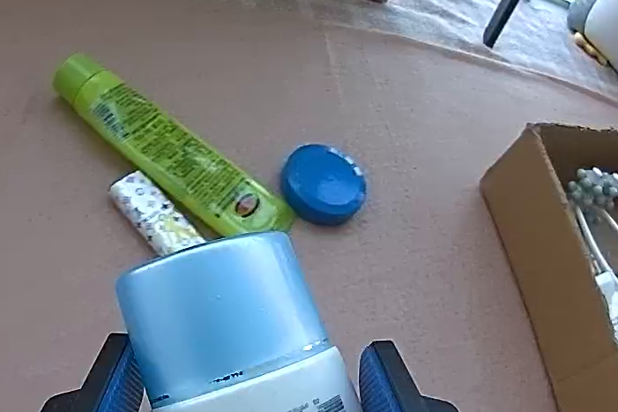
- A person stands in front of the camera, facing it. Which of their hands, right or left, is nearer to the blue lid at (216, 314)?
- Right
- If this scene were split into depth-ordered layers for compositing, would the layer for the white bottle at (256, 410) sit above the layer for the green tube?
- Yes
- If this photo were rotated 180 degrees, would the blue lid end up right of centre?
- Yes
